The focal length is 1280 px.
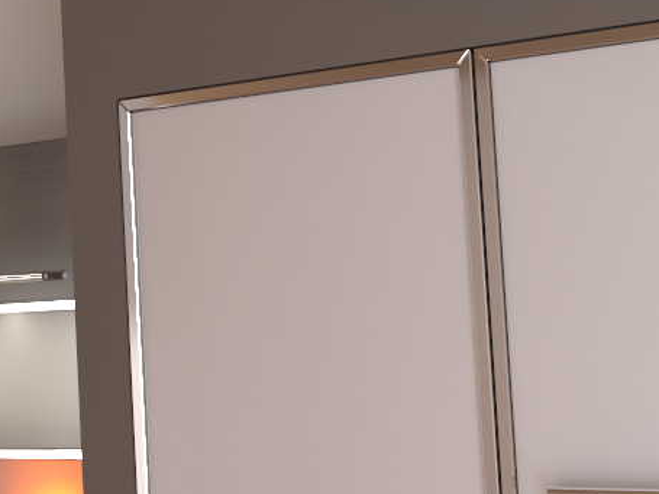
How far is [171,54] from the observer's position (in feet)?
6.38

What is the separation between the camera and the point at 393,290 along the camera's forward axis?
1765 millimetres

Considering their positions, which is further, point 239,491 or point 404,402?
point 239,491

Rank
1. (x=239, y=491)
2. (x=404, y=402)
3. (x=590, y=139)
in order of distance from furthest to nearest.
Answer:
(x=239, y=491), (x=404, y=402), (x=590, y=139)

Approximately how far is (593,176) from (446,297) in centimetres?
26

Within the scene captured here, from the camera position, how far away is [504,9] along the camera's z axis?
5.47ft

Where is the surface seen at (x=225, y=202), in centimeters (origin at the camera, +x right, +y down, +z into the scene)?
(-15, -7, 190)

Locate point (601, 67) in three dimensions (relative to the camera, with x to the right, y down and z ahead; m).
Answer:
(0.35, -0.23, 1.61)

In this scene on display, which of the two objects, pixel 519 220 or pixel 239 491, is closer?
pixel 519 220

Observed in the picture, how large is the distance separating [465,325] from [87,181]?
0.67 meters

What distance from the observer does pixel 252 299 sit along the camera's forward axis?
6.17ft

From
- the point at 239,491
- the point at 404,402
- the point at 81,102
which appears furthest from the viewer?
the point at 81,102

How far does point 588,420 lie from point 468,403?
168 mm

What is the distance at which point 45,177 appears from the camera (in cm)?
245

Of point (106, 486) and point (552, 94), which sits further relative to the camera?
point (106, 486)

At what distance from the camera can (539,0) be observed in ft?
5.39

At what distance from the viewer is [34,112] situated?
2883 mm

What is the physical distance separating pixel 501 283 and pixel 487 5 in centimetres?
37

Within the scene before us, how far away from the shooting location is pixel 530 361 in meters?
1.66

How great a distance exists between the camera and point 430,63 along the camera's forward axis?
173 centimetres

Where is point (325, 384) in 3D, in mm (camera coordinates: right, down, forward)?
(-5, 193, 1821)

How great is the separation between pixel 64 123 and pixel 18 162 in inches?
14.6

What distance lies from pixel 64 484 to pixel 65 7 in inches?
47.4
